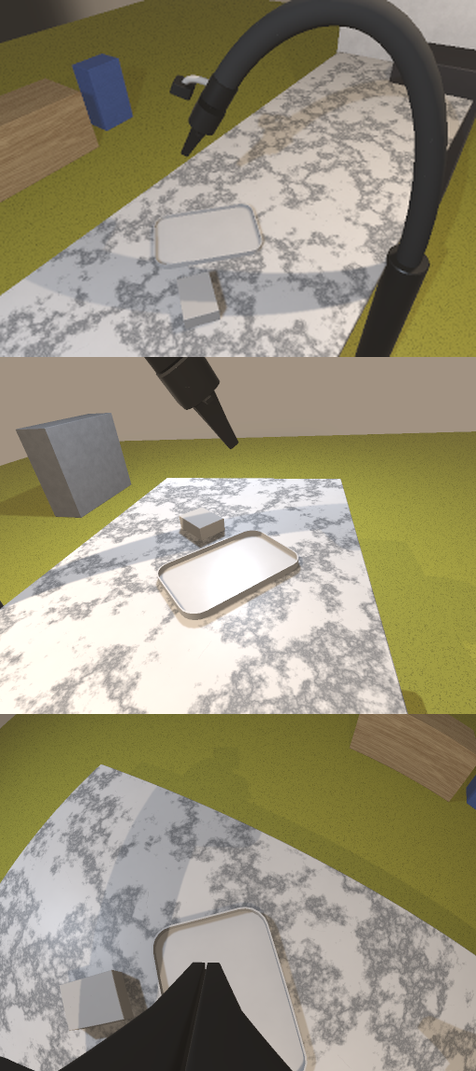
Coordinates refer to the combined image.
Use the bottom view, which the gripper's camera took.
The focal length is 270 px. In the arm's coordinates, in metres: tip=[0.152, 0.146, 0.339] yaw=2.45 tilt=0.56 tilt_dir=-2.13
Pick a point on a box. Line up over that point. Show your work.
Box: at (96, 1000)
Where the gripper would land: (233, 987)
Offset right in the image ≈ -0.194 m
Offset up in the image ≈ -0.034 m
Image right, in the arm's axes = (cos(yaw), sin(yaw)) = (cos(2.45), sin(2.45)) = (-0.770, 0.638)
Image up, in the arm's axes = (-sin(yaw), cos(yaw)) = (-0.638, -0.770)
Move = offset right × image right + offset up × image up = -0.194 × (-0.770, 0.638) + (-0.034) × (-0.638, -0.770) = (0.171, -0.098) m
Target = tip + move = (0.152, 0.146) + (0.171, -0.098) = (0.323, 0.048) m
Length of the move = √(0.171² + (-0.098)²) = 0.197 m
Lined up already (within 0.02 m)? 0.197 ≥ 0.02, so no
